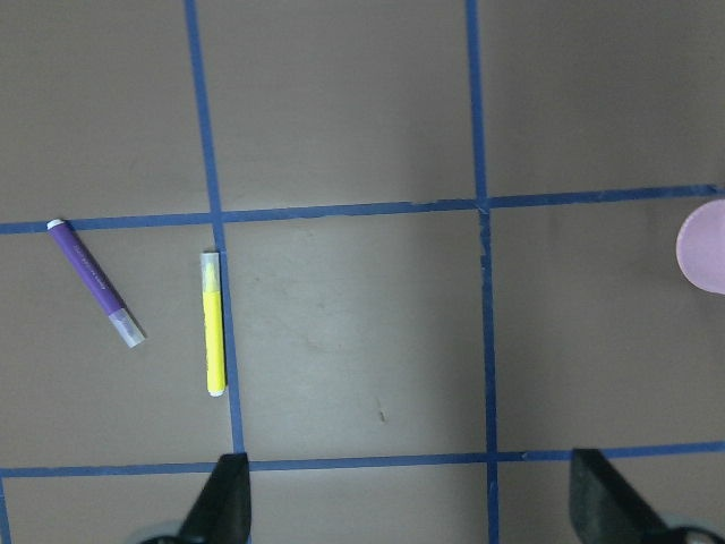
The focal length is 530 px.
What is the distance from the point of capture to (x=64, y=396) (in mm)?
500

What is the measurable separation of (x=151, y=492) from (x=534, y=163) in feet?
1.561

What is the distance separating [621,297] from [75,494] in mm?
554

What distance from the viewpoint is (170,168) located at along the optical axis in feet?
1.543

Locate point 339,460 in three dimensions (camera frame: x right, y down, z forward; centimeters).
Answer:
(-2.5, 17.9, 50.5)

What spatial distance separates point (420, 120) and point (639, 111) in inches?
7.49

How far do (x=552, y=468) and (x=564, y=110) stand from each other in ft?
1.087

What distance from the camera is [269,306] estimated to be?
19.11 inches

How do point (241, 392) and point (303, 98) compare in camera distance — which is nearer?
point (303, 98)

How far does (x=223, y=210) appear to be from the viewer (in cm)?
47.4

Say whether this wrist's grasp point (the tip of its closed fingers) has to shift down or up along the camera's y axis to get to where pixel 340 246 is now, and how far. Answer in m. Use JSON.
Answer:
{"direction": "up", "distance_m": 0.083}

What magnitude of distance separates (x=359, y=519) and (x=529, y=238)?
0.314m

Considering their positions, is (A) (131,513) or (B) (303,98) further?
(A) (131,513)

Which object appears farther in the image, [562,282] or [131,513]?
[131,513]

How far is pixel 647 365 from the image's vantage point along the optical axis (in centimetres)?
48.7

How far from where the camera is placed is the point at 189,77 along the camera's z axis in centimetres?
45.9

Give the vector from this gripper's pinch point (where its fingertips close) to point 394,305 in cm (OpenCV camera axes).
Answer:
(1.4, -2.9, 32.3)

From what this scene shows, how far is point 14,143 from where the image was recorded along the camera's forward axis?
470 millimetres

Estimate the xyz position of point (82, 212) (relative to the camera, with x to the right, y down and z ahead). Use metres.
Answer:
(-0.258, -0.056, 0.477)

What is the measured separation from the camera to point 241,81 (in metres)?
0.459

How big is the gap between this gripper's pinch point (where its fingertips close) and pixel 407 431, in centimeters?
35.2

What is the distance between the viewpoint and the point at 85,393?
1.639 feet

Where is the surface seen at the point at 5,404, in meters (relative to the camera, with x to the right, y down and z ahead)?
(-0.346, 0.125, 0.502)

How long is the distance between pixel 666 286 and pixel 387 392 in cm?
27.2

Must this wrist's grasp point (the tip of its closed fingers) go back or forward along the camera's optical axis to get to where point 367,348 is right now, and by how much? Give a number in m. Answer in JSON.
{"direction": "forward", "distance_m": 0.329}
